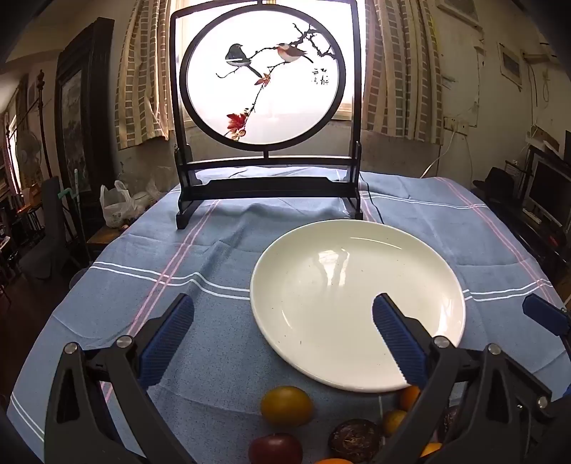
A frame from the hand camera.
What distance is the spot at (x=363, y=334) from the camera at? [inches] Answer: 7.7in
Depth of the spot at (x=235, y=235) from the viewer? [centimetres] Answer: 35.2cm
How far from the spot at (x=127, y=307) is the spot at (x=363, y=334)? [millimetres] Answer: 287mm
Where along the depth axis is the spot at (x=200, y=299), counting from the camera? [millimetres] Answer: 245mm
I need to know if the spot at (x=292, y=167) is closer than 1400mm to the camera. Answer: Yes
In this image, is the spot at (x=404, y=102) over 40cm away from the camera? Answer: Yes
